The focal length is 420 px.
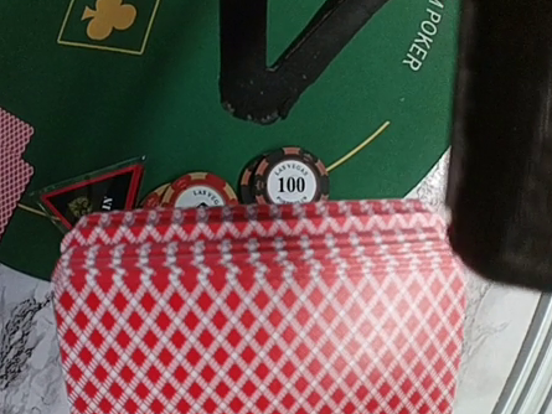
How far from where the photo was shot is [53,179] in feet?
0.692

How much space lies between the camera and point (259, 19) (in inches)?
3.95

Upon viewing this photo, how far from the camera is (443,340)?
0.202 ft

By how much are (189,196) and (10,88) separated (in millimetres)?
131

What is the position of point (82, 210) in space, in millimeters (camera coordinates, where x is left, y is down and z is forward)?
(104, 2, 208)

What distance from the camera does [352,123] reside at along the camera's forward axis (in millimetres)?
228

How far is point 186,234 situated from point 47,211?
184mm

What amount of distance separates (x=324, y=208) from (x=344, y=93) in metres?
0.176

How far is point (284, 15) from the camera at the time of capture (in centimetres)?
22.5

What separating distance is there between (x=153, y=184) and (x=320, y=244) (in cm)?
17.2

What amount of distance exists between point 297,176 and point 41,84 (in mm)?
157

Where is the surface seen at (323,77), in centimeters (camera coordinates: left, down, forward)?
(-2.7, -7.3, 22.7)

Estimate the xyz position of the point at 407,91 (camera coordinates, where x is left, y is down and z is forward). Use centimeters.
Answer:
(-7.7, -6.8, 23.2)

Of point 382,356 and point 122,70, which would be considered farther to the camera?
point 122,70

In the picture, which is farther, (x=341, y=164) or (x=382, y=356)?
(x=341, y=164)

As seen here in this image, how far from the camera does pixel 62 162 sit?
0.693 feet

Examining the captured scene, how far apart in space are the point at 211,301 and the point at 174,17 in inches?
8.24

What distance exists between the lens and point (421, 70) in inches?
9.17

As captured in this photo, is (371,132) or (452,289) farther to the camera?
(371,132)

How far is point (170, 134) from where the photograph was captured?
0.218 meters

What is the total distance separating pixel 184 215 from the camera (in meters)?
0.064
